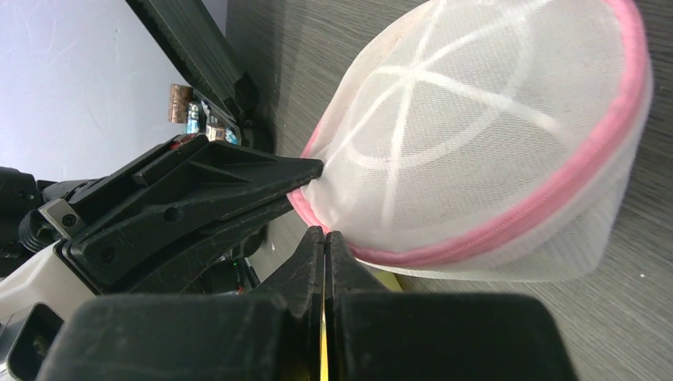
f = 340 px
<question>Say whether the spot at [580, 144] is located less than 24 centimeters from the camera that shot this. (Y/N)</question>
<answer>Y</answer>
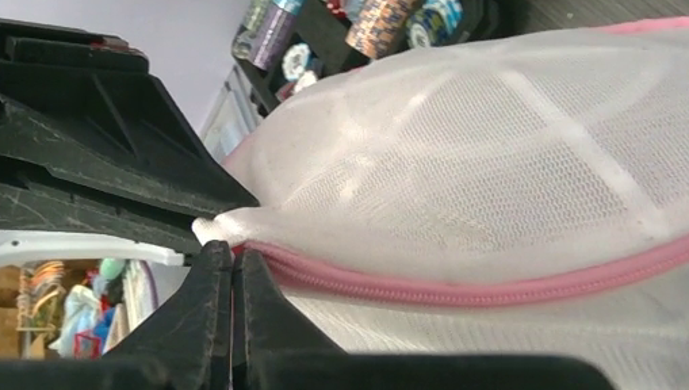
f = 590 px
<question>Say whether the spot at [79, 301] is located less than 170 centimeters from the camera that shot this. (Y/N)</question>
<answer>N</answer>
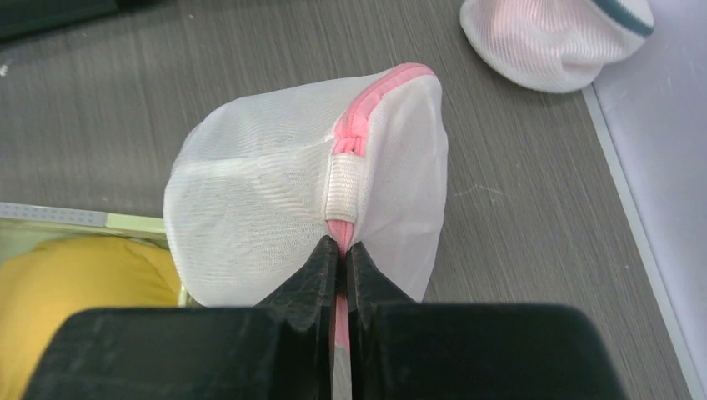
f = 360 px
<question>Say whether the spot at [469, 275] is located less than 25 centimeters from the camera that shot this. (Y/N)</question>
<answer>N</answer>
